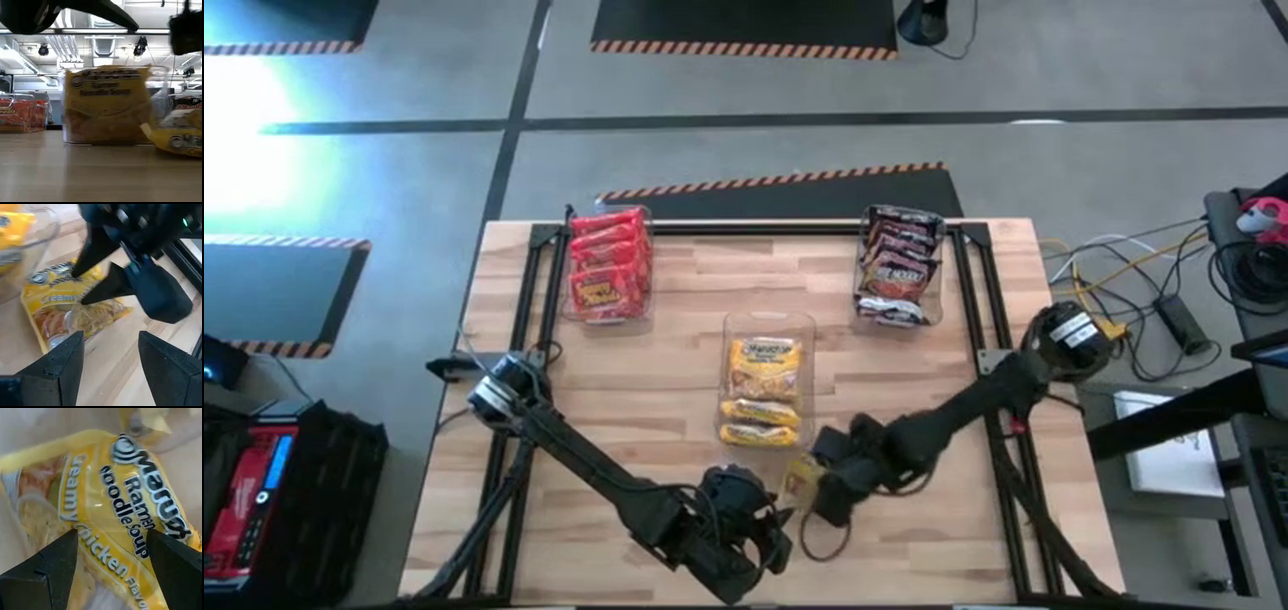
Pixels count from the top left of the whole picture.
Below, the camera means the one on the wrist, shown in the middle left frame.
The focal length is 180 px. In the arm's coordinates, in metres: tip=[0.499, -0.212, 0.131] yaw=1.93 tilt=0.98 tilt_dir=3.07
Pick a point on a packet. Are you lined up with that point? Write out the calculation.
Packet: pixel (65, 308)
Going straight down, the gripper lands at: (46, 370)
Gap right in the picture ~ 0.003 m
Gap up in the picture ~ 0.064 m
Picture right, in the arm's axes = (cos(yaw), sin(yaw)) = (cos(1.93), sin(1.93)) = (-0.352, 0.936)
Picture up, in the arm's axes = (-sin(yaw), cos(yaw)) = (-0.936, -0.352)
Move = gap right * picture right + gap up * picture up = 0.003 * (-0.352, 0.936) + 0.064 * (-0.936, -0.352) = (-0.061, -0.020) m
New position = tip + move = (0.499, -0.212) + (-0.061, -0.020) = (0.438, -0.232) m
Length of the move = sqrt((-0.061)**2 + (-0.020)**2) = 0.064 m
Lined up (within 0.02 m)? 0.064 >= 0.02, so no
